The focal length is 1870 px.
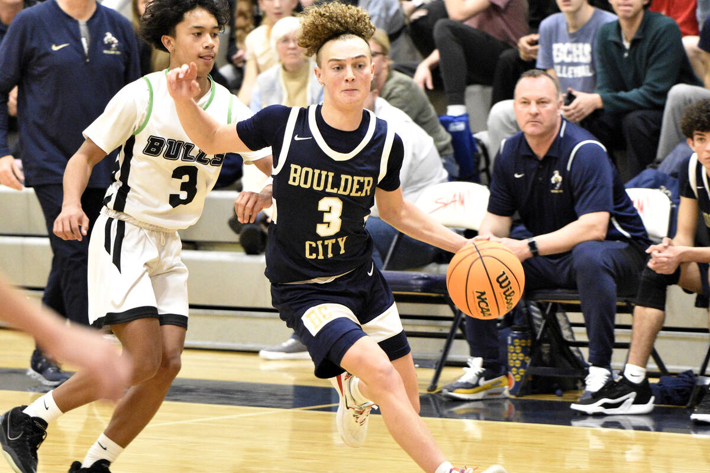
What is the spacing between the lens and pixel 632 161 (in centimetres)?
1305

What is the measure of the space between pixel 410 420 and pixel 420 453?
0.42ft

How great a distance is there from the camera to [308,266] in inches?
272

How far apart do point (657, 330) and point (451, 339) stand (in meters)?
1.58

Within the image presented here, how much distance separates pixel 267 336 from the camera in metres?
13.8

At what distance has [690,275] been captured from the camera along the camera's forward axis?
10156 mm

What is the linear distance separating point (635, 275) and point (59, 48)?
348 centimetres

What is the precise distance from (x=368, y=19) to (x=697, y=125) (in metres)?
3.15

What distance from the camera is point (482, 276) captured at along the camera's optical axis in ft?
25.3

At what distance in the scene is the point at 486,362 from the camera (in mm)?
10883

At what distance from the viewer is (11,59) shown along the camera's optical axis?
34.4 ft

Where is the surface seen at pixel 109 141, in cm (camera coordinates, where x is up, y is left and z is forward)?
(37, 95, 727)

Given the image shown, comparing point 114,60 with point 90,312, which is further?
point 114,60

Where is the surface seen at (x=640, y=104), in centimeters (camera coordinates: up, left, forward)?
(91, -196, 1283)

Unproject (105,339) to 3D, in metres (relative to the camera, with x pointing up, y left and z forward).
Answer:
(-0.22, 0.53, 3.99)

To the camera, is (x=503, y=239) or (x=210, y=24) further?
(x=503, y=239)

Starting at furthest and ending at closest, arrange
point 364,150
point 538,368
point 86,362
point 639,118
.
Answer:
point 639,118
point 538,368
point 364,150
point 86,362

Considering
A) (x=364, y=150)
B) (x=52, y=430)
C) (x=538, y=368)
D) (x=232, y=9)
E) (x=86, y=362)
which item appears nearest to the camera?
(x=86, y=362)

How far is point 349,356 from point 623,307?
5.40 m

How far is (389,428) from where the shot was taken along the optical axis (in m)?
6.13

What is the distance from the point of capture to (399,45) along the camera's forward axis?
53.4ft

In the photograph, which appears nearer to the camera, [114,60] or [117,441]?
[117,441]

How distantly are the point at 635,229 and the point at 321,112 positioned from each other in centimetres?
418
